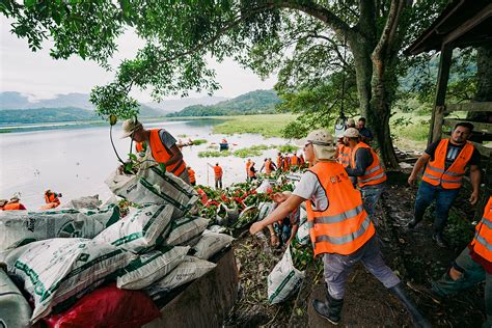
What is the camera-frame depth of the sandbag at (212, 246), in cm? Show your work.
Opposite edges: (194, 256), (227, 234)
Actual size parallel to the image plane ≈ 38.4 cm
Size in pixels = √((227 − 194)² + (256 − 234)²) = 40 px
Focal length ≈ 220 px
Depth = focal length × actual size / size in pixels = 220 × 38.4 / 40 = 211.2 cm
